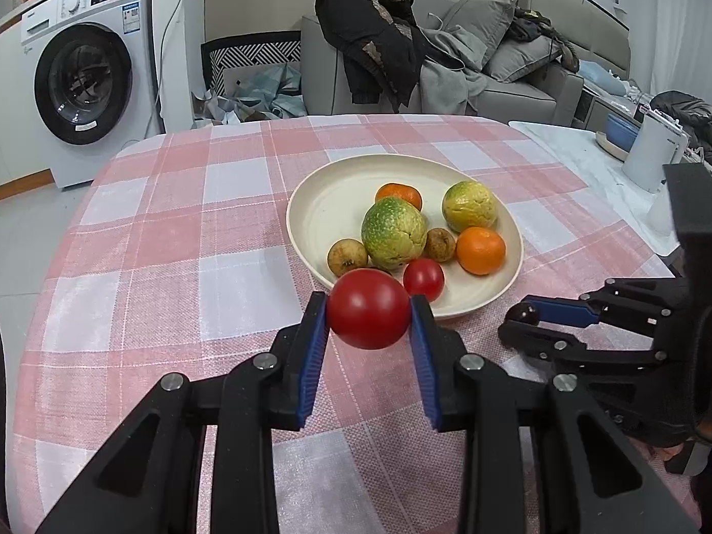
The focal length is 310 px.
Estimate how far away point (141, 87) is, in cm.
83.1
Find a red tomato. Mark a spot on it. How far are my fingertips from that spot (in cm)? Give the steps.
Where the fingertips would meet: at (367, 301), depth ≈ 13.1 cm
Red tomato: at (366, 306), depth ≈ 10.3 cm
Forward = object depth - fingertip depth = 10.3 - 13.1 = -2.8 cm
Right of the fingertips ≈ 0.0 cm
Down from the fingertips ≈ -0.6 cm
Distance = sqrt(forward^2 + right^2 + down^2) = sqrt((-2.8)^2 + 0.0^2 + (-0.6)^2) = 2.9 cm
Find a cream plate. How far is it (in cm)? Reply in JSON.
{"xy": [327, 208], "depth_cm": 27.5}
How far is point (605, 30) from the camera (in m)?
1.815
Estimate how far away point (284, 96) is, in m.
1.446
